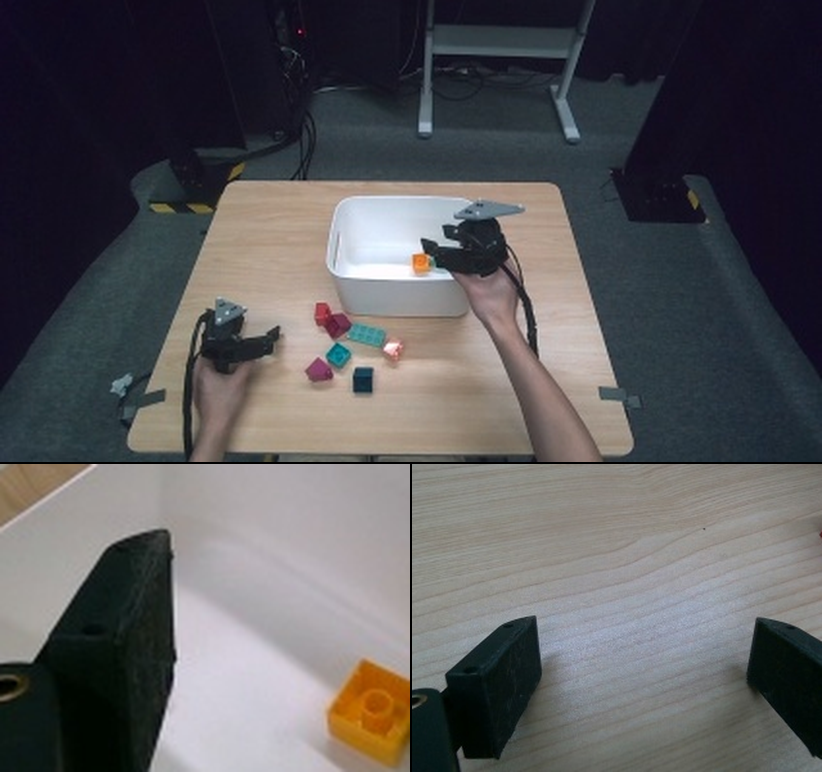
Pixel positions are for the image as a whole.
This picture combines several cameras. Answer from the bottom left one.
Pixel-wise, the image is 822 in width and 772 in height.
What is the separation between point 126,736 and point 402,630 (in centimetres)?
23.9

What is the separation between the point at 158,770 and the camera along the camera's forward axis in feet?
0.926

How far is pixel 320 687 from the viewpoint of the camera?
11.52 inches

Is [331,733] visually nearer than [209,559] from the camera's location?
Yes

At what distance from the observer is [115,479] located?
0.971ft

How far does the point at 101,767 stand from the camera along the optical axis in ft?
0.263

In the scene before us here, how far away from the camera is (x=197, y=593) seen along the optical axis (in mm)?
336

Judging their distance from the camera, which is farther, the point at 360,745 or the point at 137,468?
the point at 137,468

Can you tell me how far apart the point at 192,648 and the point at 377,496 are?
12.1cm

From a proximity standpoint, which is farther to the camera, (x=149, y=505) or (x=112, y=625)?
(x=149, y=505)

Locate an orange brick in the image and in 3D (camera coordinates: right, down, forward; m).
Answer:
[377, 713], at (0.075, 0.041, 0.267)

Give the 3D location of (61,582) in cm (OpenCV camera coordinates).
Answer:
(-6.9, -1.8, 30.5)

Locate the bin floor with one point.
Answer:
(249,705)

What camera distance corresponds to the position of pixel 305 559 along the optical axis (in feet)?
1.044

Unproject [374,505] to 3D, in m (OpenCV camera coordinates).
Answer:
(0.073, -0.048, 0.258)

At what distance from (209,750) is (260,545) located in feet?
0.377

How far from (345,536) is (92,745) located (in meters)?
0.228

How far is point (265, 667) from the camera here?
0.304m

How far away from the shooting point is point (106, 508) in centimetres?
30.1
